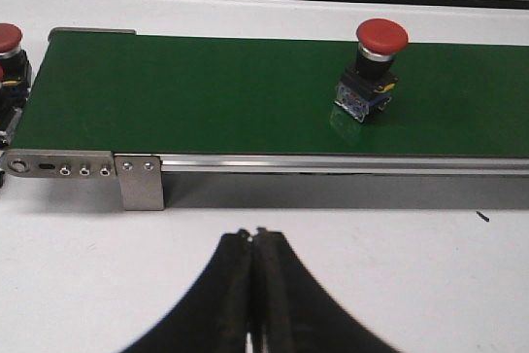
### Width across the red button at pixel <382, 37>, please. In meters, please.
0.036 m

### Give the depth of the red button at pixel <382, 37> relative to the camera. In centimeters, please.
35.0 cm

